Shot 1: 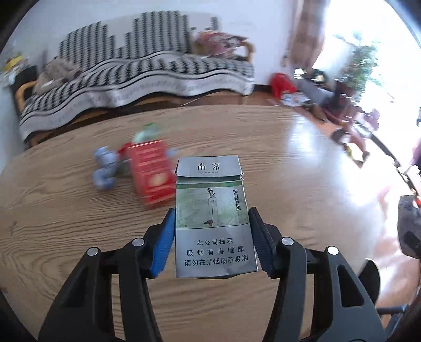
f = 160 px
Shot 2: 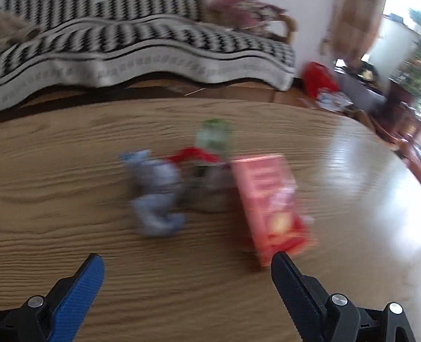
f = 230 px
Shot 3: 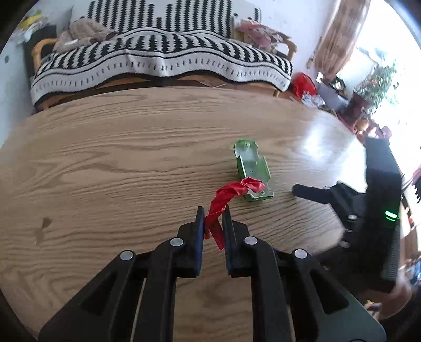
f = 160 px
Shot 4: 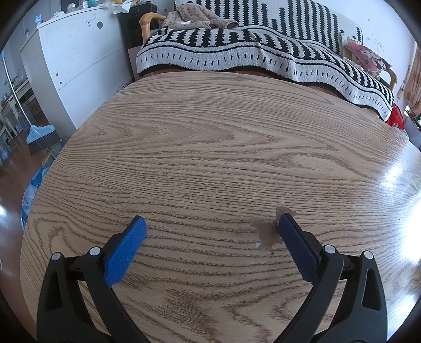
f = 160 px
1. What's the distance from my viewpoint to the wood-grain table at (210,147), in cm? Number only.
17.1
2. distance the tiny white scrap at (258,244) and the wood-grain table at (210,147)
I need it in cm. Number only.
10.7
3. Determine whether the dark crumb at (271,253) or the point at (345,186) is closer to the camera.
dark crumb at (271,253)
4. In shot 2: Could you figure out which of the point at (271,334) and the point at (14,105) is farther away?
point at (14,105)
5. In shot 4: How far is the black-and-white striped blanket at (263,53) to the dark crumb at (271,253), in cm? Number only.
78.2
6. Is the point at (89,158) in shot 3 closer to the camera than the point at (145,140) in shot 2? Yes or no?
yes
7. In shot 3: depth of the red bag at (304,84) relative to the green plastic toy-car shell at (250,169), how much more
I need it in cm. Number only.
154.4
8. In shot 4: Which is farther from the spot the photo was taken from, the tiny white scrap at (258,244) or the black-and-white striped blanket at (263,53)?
black-and-white striped blanket
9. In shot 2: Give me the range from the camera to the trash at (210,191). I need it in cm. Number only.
21.0
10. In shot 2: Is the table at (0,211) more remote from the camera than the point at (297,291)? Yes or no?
yes
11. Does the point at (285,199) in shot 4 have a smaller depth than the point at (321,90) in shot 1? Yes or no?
yes
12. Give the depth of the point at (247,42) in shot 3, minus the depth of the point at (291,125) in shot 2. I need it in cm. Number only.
55.5
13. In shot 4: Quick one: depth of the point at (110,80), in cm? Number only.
94.8
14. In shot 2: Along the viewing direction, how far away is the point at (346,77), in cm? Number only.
208.9
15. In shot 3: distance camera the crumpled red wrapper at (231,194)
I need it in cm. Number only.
11.3
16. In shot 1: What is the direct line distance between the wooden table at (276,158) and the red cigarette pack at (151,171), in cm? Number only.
24.3
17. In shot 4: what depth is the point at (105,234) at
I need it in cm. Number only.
11.4
